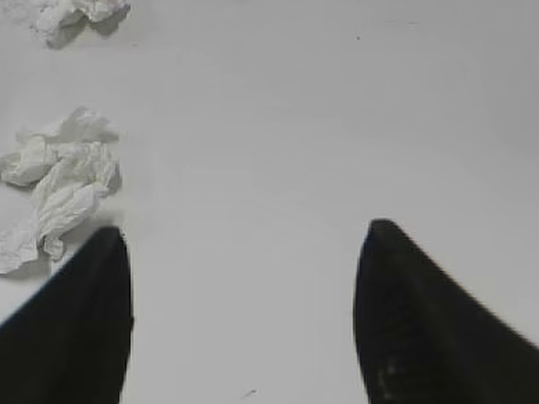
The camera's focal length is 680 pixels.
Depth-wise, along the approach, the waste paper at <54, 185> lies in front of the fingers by 227 mm.
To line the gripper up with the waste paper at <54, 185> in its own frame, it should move 100 mm to the left and 101 mm down.
